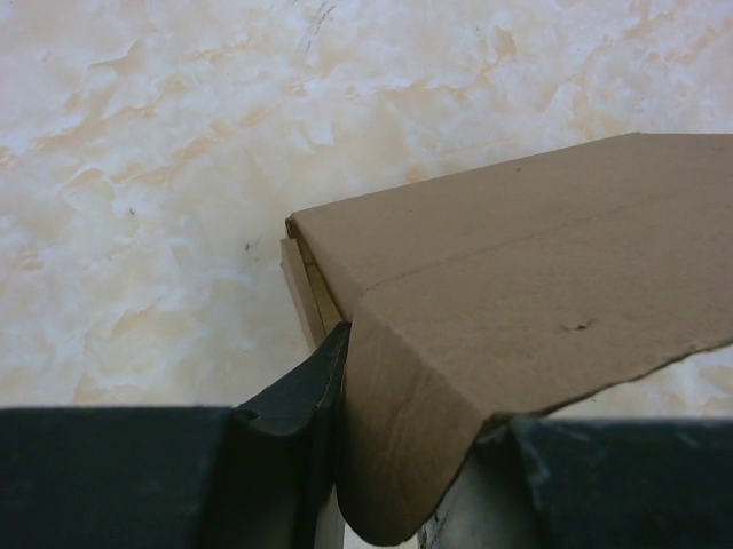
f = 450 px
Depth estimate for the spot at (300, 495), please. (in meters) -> Estimated at 0.059 meters.
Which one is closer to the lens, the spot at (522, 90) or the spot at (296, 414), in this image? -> The nearer one is the spot at (296, 414).
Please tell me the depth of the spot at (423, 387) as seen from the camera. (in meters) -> 0.070 meters.
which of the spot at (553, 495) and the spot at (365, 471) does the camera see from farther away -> The spot at (365, 471) sits farther back.
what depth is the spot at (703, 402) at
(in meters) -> Estimated at 0.254 meters.
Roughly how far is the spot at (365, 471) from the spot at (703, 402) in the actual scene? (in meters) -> Straight line: 0.257 meters.
